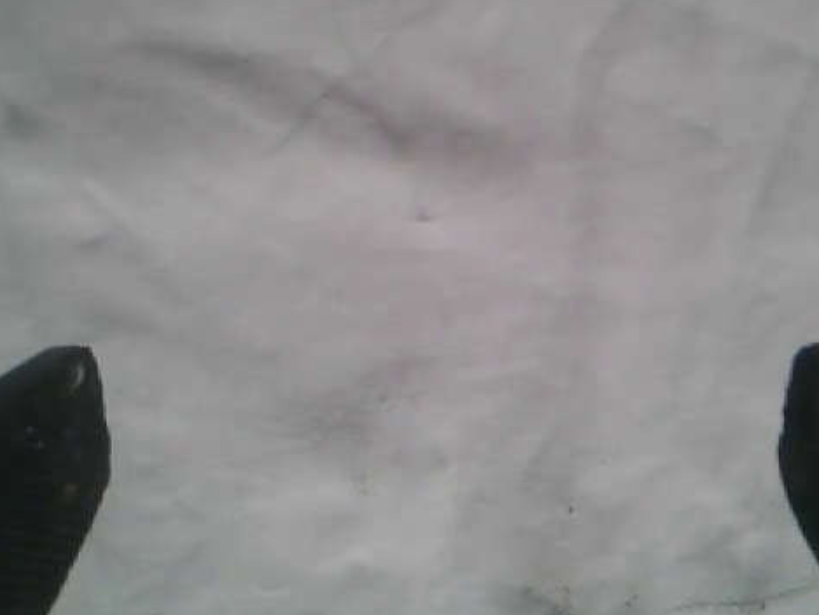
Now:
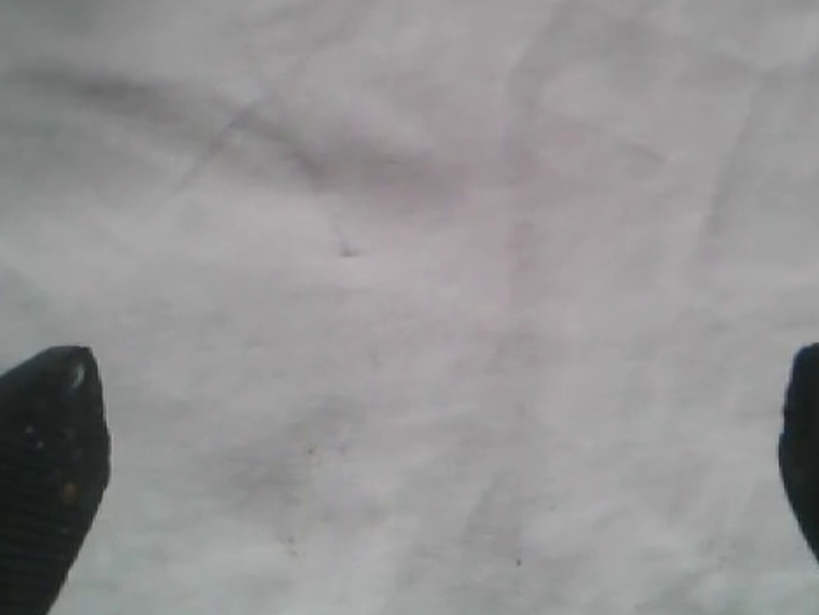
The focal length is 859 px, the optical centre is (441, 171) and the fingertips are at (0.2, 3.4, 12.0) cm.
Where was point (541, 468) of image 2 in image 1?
[594, 423]
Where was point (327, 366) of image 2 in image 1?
[401, 321]
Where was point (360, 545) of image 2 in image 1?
[425, 488]
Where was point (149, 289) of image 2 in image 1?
[243, 244]
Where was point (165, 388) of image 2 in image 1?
[254, 336]
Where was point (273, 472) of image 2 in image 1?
[349, 416]
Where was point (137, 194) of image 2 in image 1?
[236, 157]
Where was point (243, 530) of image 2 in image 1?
[318, 469]
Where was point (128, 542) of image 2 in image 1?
[212, 477]
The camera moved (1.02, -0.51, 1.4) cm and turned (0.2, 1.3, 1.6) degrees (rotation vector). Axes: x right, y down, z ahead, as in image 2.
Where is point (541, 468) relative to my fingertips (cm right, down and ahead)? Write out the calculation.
In image 1: (594, 423)
Lens distortion: small
Without the rotation = (594, 423) rotated by (-0.2, -1.3, -1.6) degrees = (581, 421)
Disparity in y = 421 - 468 = -47 px
Pixels from centre = 421 - 171 = 250 px
Depth = (focal length · move down - pixels from centre · move ahead) / disparity = (859 · (-0.51) - 250 · 1.4) / (-47) = (-438.09 - 350) / (-47) = -788.09 / (-47) = 16.8 cm
Right of the camera = (x - centre x) · depth / focal length = (541 - 441) · 16.8 / 859 = 2.0 cm
Down from the camera = (y - centre y) · depth / focal length = (468 - 171) · 16.8 / 859 = 5.8 cm
Offset = (right, down, depth) - fingertips = (2.0, 5.8, 16.8) - (0.2, 3.4, 12.0) = (1.8, 2.4, 4.8) cm
Between the fingers? no
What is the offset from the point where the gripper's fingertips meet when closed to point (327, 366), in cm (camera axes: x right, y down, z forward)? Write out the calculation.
In image 1: (401, 321)
Lens distortion: small
Without the rotation = (401, 321) rotated by (-0.2, -1.3, -1.6) degrees = (386, 326)
Disparity in x = 386 - 327 = 59 px
Pixels from centre = 386 - 441 = -55 px
Depth = (focal length · move right - pixels from centre · move ahead) / disparity = (859 · 1.02 - (-55) · 1.4) / 59 = (876.18 - (-77)) / 59 = 953.18 / 59 = 16.2 cm
Right of the camera = (x - centre x) · depth / focal length = (327 - 441) · 16.2 / 859 = -2.1 cm
Down from the camera = (y - centre y) · depth / focal length = (366 - 171) · 16.2 / 859 = 3.7 cm
Offset = (right, down, depth) - fingertips = (-2.1, 3.7, 16.2) - (0.2, 3.4, 12.0) = (-2.3, 0.3, 4.2) cm
Between the fingers? no
